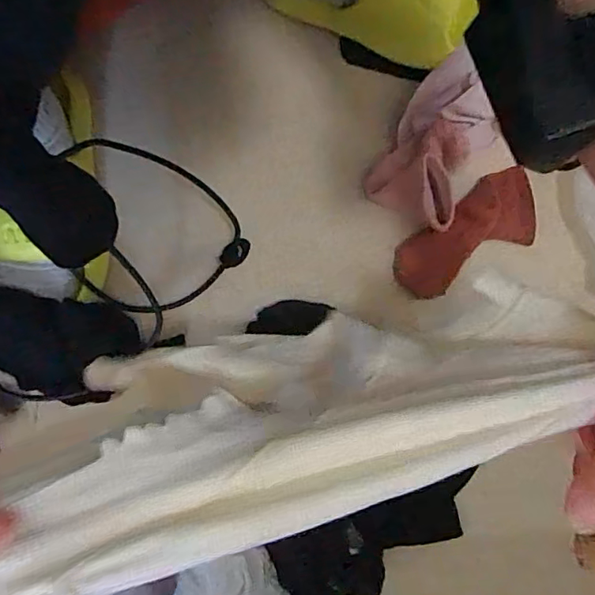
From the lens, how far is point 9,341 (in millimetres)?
416

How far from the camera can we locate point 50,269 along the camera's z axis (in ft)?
1.434

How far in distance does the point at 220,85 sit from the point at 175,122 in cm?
6.1

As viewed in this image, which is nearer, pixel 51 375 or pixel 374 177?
pixel 51 375

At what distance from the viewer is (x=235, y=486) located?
0.183 metres

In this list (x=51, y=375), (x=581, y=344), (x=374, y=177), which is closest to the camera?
(x=581, y=344)

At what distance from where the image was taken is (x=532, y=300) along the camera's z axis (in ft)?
0.811

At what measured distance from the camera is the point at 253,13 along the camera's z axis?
0.545 meters

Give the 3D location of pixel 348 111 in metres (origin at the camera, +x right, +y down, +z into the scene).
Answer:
(0.048, -0.180, 0.531)

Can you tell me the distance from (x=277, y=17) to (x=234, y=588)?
0.517 metres

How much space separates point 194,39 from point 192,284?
0.238 metres

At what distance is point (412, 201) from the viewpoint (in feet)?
1.557

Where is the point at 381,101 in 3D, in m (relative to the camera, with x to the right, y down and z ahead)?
(0.081, -0.190, 0.531)

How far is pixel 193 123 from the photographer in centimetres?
50.5

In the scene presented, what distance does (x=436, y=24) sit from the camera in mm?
490

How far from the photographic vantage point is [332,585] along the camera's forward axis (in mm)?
355

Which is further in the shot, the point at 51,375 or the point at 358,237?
the point at 358,237

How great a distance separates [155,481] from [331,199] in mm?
363

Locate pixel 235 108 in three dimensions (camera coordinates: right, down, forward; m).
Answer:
(-0.061, -0.181, 0.519)

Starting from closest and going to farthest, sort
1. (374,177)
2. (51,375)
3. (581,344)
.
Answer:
(581,344)
(51,375)
(374,177)

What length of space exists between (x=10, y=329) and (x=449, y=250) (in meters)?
0.376

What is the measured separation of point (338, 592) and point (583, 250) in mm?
362
